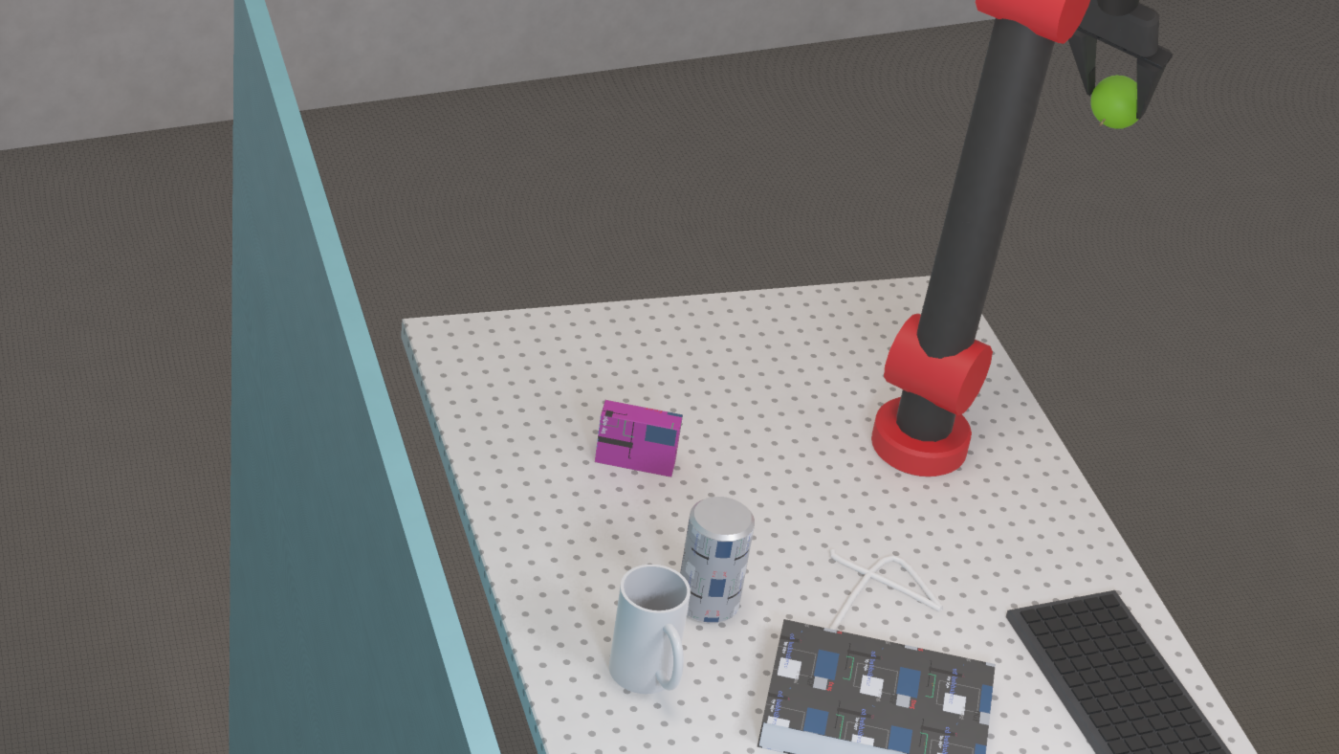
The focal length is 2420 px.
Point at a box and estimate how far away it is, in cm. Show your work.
Pixel: (638, 438)
Opposite edges: (598, 430), (677, 446)
Apparent size = sqrt((677 - 598)**2 + (446 - 430)**2) = 81 px
Physical size ~ 8.7 cm
Depth = focal length * physical size / apparent size = 2420 * 8.7 / 81 = 259.9 cm
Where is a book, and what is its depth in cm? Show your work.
Pixel: (872, 697)
Opposite edges: (770, 683), (988, 729)
Apparent size = sqrt((988 - 770)**2 + (729 - 683)**2) = 223 px
Physical size ~ 21.7 cm
Depth = focal length * physical size / apparent size = 2420 * 21.7 / 223 = 235.5 cm
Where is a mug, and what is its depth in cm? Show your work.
Pixel: (649, 630)
Opposite edges: (643, 692), (655, 565)
Apparent size = sqrt((655 - 643)**2 + (692 - 565)**2) = 128 px
Physical size ~ 12.6 cm
Depth = focal length * physical size / apparent size = 2420 * 12.6 / 128 = 238.2 cm
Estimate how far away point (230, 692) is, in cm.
311.8
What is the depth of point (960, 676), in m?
2.409
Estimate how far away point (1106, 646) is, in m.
2.496
